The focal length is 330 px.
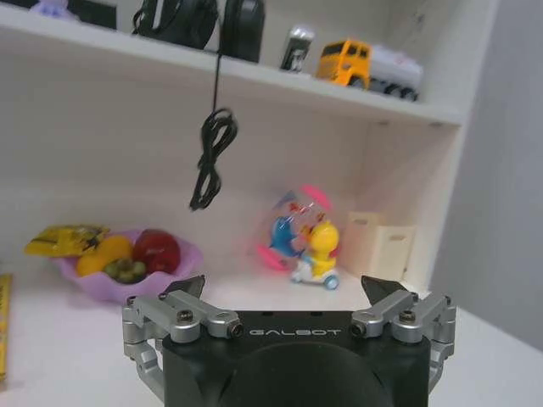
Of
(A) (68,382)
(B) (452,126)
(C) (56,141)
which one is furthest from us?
(B) (452,126)

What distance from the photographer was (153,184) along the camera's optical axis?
603 millimetres

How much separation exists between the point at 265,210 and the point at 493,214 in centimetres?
59.2

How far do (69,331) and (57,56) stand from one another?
344 mm

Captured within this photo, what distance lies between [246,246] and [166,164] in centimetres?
24.1

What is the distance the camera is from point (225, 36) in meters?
0.401

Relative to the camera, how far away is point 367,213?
2.422 feet

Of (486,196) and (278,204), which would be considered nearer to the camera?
(278,204)

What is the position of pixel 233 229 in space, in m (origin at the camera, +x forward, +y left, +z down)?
(0.694, 0.071, 0.049)

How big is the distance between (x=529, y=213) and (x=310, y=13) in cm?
67.5

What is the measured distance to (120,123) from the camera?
1.820 ft

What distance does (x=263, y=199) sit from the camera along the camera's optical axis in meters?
0.707

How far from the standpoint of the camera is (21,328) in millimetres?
384

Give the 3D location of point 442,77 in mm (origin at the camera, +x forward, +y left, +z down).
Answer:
(617, -328, -241)

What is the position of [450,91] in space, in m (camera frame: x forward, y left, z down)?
(0.602, -0.334, -0.209)

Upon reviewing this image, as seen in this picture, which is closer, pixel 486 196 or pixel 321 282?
pixel 321 282

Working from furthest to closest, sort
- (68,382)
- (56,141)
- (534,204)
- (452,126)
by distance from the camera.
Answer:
(534,204) > (452,126) > (56,141) > (68,382)

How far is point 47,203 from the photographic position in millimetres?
538

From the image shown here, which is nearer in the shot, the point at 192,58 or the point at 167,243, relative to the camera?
the point at 192,58

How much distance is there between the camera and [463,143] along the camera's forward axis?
0.592 metres

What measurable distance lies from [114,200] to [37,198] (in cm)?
11.4

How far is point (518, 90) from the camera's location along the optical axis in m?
0.810

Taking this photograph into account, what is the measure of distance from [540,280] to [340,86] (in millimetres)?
690
